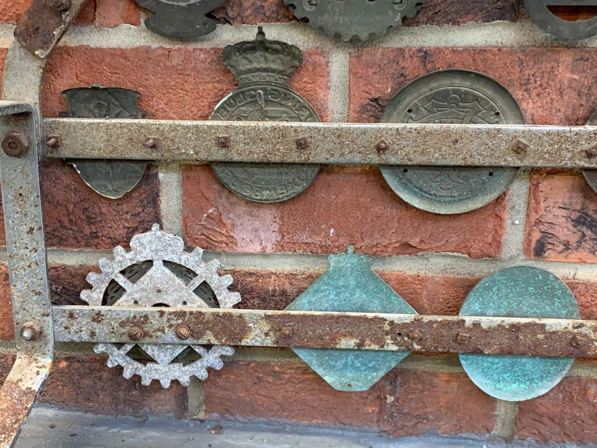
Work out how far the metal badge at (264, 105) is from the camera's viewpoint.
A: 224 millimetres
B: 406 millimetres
B: 406 millimetres
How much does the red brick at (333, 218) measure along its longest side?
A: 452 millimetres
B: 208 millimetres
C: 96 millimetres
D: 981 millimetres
B: 208 millimetres
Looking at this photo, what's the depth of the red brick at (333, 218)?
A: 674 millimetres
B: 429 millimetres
B: 429 millimetres
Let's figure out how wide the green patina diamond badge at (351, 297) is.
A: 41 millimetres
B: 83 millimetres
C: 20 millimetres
B: 83 millimetres
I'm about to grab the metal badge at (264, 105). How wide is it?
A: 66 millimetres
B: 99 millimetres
A: 66 millimetres
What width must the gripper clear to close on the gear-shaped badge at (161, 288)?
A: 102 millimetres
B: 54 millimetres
A: 102 millimetres
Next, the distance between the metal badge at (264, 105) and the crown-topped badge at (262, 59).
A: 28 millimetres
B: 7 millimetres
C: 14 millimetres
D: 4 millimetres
A: 28 millimetres
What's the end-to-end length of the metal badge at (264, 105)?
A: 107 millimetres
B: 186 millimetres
A: 107 millimetres
